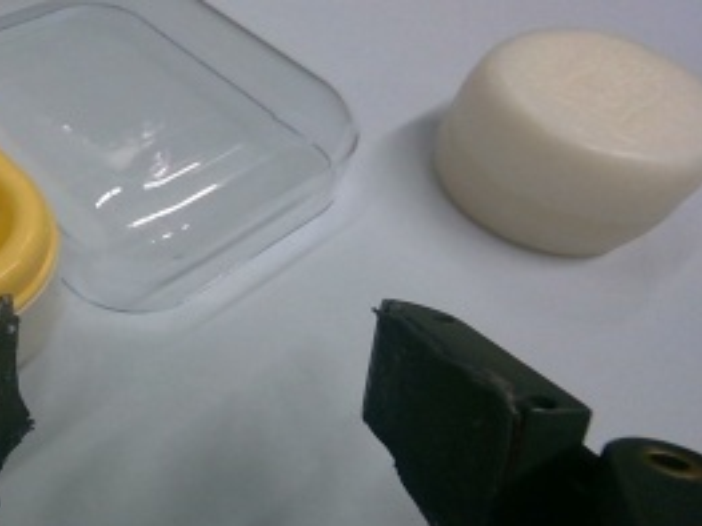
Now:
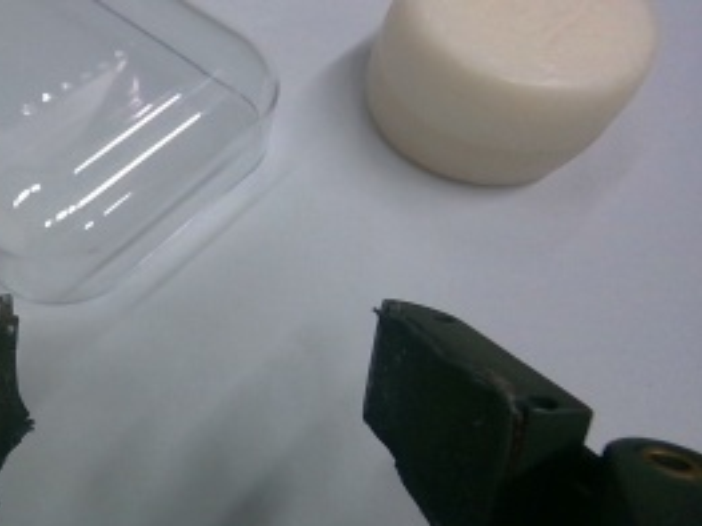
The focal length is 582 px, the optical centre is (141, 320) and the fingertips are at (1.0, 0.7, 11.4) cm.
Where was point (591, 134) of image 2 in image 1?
[663, 211]
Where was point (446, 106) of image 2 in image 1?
[523, 168]
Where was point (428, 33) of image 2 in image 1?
[507, 97]
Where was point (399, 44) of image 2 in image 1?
[476, 106]
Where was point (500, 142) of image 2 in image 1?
[575, 208]
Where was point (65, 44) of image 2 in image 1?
[152, 75]
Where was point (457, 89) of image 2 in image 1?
[537, 151]
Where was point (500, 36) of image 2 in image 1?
[579, 108]
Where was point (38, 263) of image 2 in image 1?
[112, 265]
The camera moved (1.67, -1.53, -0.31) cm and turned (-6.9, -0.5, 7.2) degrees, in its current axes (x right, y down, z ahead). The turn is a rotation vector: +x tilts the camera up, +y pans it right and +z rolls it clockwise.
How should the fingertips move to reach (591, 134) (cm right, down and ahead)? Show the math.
In image 1: (663, 211)
Lens distortion: small
Corrected for the turn = (663, 211) rotated by (6.9, 0.5, -7.2) degrees = (669, 66)
Shift in x = 669 - 591 = 78 px
Pixels from centre = 669 - 141 = 528 px
Depth = (focal length * move right - pixels from centre * move ahead) / shift = (582 * 1.67 - 528 * (-0.31)) / 78 = (971.94 - (-163.68)) / 78 = 1135.62 / 78 = 14.6 cm
Right of the camera = (x - centre x) * depth / focal length = (591 - 141) * 14.6 / 582 = 11.3 cm
Down from the camera = (y - centre y) * depth / focal length = (134 - 320) * 14.6 / 582 = -4.7 cm
From the fingertips = (right, down, depth) - fingertips = (11.3, -4.7, 14.6) - (1.0, 0.7, 11.4) = (10.3, -5.4, 3.2) cm
Between the fingers? no
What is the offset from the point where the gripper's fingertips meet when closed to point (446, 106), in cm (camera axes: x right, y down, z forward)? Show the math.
In image 1: (523, 168)
Lens distortion: small
Corrected for the turn = (523, 168) rotated by (6.9, 0.5, -7.2) degrees = (520, 39)
Shift in x = 520 - 446 = 74 px
Pixels from centre = 520 - 141 = 379 px
Depth = (focal length * move right - pixels from centre * move ahead) / shift = (582 * 1.67 - 379 * (-0.31)) / 74 = (971.94 - (-117.49)) / 74 = 1089.43 / 74 = 14.7 cm
Right of the camera = (x - centre x) * depth / focal length = (446 - 141) * 14.7 / 582 = 7.7 cm
Down from the camera = (y - centre y) * depth / focal length = (106 - 320) * 14.7 / 582 = -5.4 cm
From the fingertips = (right, down, depth) - fingertips = (7.7, -5.4, 14.7) - (1.0, 0.7, 11.4) = (6.7, -6.1, 3.3) cm
Between the fingers? no
